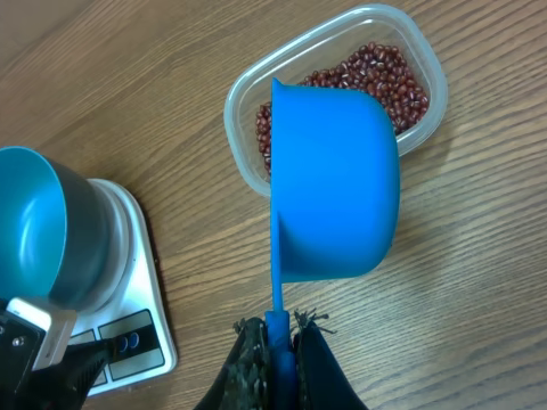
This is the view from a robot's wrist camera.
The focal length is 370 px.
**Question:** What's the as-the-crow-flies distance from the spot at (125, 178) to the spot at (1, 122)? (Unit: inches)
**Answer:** 10.1 inches

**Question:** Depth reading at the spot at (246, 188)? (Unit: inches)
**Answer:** 14.4 inches

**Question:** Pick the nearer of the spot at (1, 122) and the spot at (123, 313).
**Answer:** the spot at (123, 313)

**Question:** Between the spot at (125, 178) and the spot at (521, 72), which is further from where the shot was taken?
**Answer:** the spot at (125, 178)

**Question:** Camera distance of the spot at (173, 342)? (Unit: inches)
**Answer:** 14.5 inches

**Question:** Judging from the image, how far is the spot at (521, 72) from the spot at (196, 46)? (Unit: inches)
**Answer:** 12.7 inches

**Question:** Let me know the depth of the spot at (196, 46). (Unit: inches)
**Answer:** 16.5 inches

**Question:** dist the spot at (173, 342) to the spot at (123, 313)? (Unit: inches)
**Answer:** 2.3 inches

